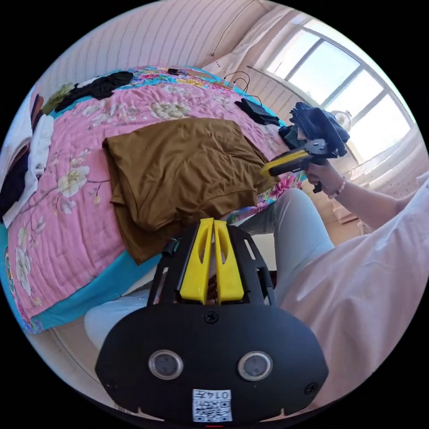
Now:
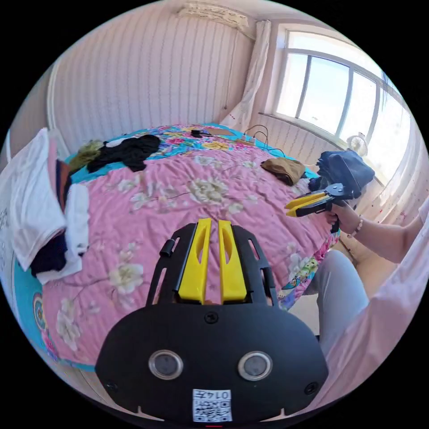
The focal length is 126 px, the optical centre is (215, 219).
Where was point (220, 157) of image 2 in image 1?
[192, 89]
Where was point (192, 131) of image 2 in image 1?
[169, 69]
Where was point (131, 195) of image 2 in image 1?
[93, 116]
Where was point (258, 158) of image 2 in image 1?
[233, 98]
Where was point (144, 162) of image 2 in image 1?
[112, 91]
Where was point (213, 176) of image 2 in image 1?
[180, 101]
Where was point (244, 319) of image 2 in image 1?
on the gripper
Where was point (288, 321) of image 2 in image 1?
on the gripper
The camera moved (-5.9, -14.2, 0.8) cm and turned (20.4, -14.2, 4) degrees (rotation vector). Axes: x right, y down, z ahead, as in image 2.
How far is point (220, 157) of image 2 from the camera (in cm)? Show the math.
Match in image 1: (192, 89)
Lens distortion: too large to triangulate
Depth ≈ 75.0 cm
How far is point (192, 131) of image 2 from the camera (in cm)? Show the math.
Match in image 1: (169, 69)
Lens distortion: too large to triangulate
Depth ≈ 108.9 cm
